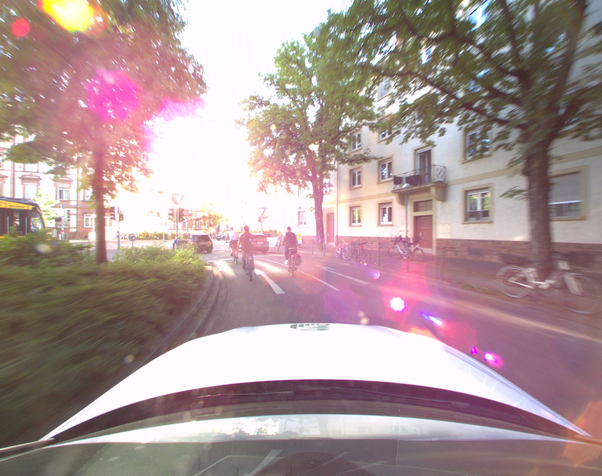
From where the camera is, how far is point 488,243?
10925 mm

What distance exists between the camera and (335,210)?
849 inches

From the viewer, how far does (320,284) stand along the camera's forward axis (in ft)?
23.3

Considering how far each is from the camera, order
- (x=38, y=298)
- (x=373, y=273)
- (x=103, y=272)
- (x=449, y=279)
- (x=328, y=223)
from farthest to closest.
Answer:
(x=328, y=223) → (x=373, y=273) → (x=449, y=279) → (x=103, y=272) → (x=38, y=298)

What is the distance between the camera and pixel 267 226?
217 ft

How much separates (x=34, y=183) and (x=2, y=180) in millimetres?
2997

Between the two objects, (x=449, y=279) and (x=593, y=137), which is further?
(x=449, y=279)

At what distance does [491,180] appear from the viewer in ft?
35.4

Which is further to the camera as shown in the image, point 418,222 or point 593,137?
point 418,222

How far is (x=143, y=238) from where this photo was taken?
38.0 m

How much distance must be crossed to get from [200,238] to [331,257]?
31.2ft

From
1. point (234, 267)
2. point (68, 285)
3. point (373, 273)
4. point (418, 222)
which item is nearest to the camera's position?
point (68, 285)

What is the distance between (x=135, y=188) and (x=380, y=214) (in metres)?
14.7

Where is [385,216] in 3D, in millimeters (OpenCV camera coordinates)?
(6269, -1575, 17873)

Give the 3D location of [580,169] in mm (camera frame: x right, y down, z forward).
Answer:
(9419, -2279, 7931)

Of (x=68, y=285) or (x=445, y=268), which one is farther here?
(x=445, y=268)

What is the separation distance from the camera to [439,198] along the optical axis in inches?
509

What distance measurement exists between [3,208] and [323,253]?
61.0 ft

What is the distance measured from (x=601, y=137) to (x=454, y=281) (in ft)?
14.2

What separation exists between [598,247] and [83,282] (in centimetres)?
1330

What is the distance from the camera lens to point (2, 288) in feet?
11.0

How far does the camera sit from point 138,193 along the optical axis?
8629mm

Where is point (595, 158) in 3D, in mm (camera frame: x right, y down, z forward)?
(9518, -2523, 7582)
